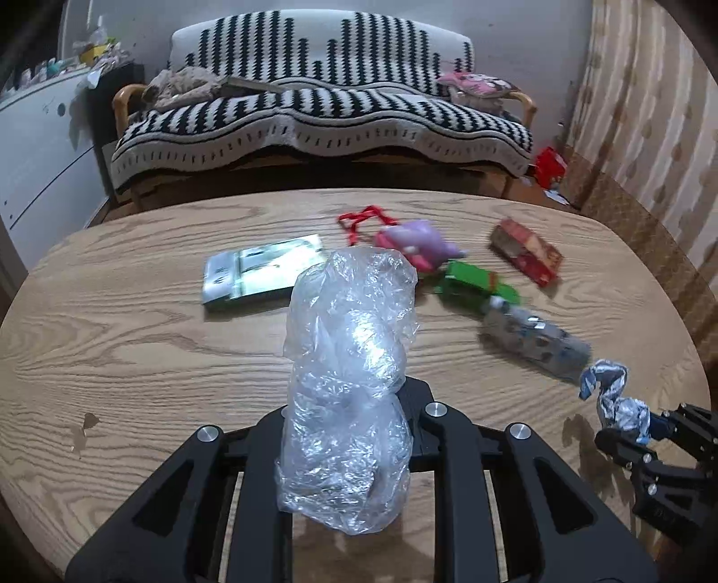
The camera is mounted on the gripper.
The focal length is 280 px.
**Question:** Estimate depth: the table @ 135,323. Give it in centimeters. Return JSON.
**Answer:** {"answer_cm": 17.4}

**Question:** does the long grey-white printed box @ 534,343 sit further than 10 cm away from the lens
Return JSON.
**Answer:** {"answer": true}

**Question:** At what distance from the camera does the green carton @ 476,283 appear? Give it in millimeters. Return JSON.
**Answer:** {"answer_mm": 208}

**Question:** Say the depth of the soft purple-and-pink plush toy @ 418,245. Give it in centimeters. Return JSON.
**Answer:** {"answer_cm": 21.5}

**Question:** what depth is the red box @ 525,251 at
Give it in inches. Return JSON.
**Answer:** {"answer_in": 10.1}

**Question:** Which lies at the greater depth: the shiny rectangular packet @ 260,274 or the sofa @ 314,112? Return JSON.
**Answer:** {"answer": "sofa"}

